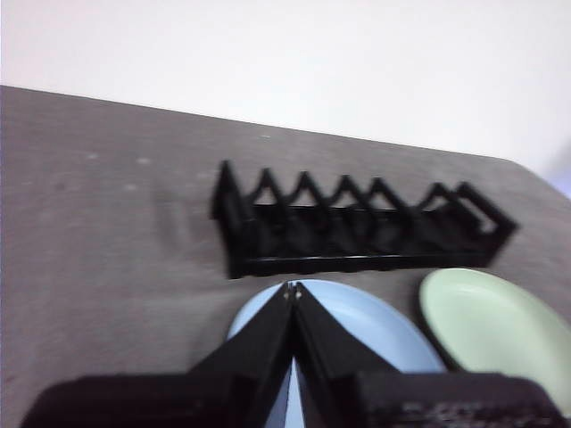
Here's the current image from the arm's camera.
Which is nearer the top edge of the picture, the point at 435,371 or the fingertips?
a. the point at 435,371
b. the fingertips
b
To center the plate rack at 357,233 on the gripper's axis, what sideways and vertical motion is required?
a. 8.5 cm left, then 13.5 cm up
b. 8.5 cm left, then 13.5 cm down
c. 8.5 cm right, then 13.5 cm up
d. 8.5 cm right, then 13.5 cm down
d
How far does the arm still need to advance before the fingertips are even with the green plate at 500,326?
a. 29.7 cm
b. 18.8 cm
a
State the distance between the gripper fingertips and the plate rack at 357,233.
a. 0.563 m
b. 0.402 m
b
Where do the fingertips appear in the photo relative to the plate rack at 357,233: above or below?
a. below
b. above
a
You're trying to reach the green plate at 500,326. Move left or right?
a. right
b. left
a
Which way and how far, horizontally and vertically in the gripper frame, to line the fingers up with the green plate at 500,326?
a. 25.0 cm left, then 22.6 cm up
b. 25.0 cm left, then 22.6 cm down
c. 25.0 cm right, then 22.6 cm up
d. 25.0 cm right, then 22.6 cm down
d
